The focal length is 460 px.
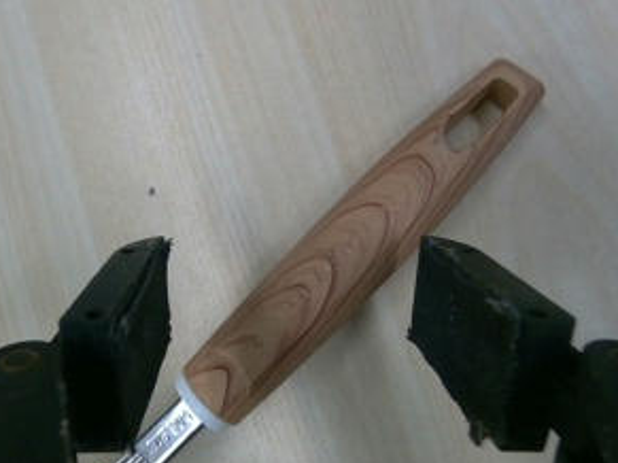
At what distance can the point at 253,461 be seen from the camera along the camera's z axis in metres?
0.138

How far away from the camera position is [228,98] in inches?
5.80

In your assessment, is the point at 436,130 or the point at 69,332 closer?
the point at 69,332

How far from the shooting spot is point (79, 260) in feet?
0.481

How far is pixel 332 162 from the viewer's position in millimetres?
144

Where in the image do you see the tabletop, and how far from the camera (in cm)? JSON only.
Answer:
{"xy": [20, 109], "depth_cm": 15.2}

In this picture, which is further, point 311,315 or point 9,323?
point 9,323

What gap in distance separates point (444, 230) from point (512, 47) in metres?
0.057

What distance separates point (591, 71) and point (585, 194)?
3.5 cm

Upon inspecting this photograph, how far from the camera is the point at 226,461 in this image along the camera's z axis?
0.138 m

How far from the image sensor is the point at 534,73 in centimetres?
14.2

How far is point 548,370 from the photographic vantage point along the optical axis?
0.071 meters

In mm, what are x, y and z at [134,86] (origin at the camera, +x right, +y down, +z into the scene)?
(-59, -49, 150)

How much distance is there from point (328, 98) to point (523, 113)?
0.054 meters

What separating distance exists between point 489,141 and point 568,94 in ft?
0.104

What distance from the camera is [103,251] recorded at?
0.480ft

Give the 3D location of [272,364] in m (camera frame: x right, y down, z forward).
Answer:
(-0.010, 0.035, 0.120)

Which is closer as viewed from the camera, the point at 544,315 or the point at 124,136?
the point at 544,315
